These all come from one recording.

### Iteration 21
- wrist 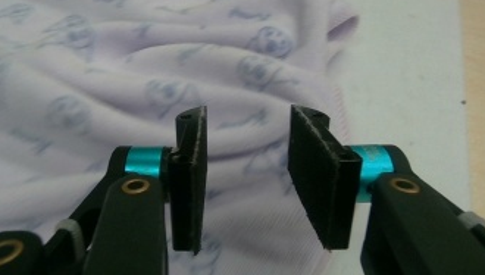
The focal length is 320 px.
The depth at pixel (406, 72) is 8.3 inches.
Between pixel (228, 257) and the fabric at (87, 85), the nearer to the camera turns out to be pixel (228, 257).
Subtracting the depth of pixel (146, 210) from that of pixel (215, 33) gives 5.3 inches.

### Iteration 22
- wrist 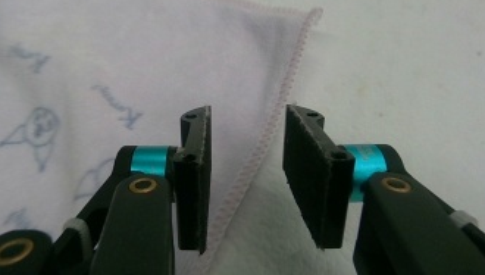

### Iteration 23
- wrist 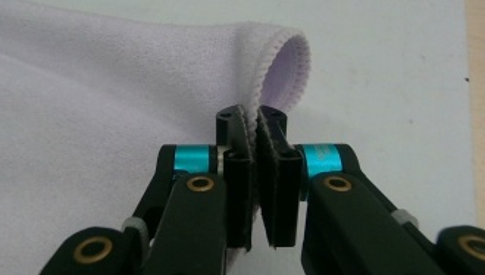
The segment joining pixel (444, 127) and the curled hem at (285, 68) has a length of 3.5 inches.
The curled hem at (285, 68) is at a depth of 6.3 inches.
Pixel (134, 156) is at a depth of 6.4 inches.

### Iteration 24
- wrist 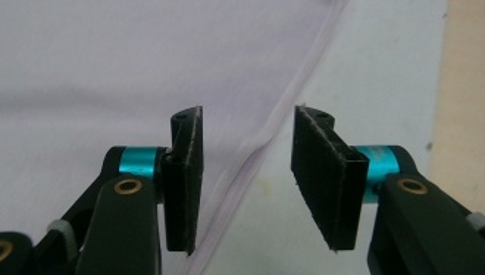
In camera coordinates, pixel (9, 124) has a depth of 7.8 inches.
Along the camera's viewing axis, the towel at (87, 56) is 9.3 inches out.
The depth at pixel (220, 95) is 8.1 inches.
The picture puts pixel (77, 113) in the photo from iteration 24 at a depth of 7.9 inches.
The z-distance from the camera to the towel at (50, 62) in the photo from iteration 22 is 5.9 inches.
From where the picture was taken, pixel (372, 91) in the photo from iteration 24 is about 7.9 inches away.
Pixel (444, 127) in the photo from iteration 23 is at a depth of 6.8 inches.
